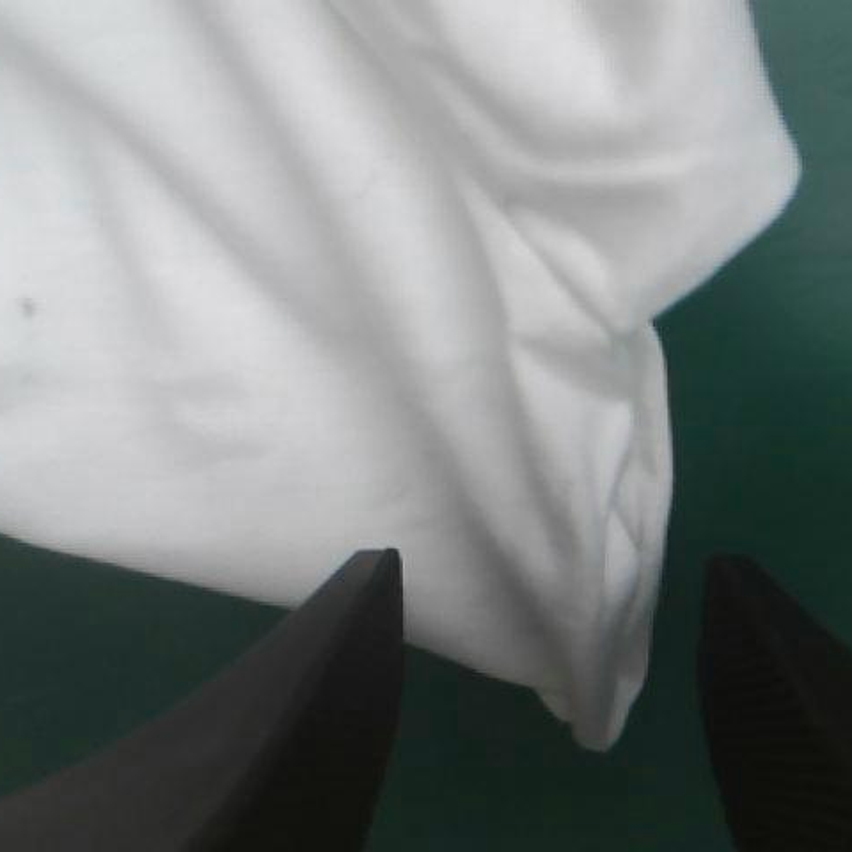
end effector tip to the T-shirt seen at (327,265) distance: 0.059 m
